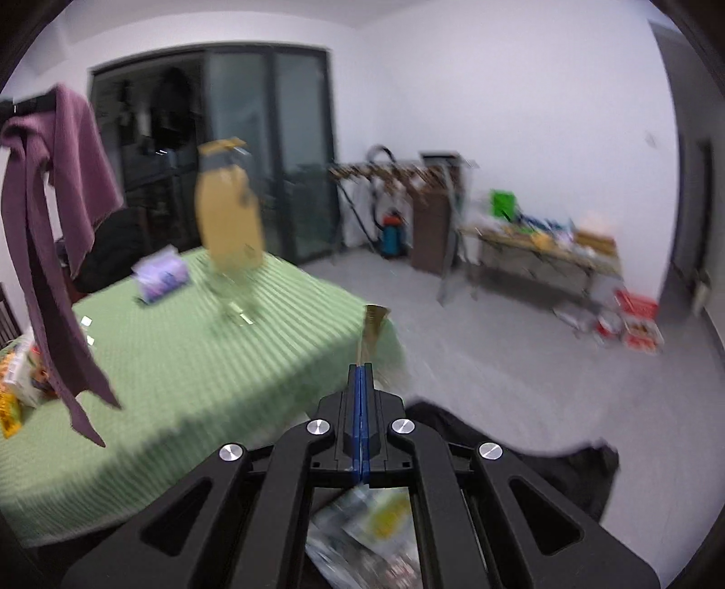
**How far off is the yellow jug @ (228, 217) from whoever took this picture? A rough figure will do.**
533 mm

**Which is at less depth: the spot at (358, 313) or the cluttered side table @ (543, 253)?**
the spot at (358, 313)

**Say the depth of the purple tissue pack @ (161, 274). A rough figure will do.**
520 mm

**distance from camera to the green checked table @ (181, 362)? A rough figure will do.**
321 mm

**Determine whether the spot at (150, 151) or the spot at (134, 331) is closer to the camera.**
the spot at (134, 331)

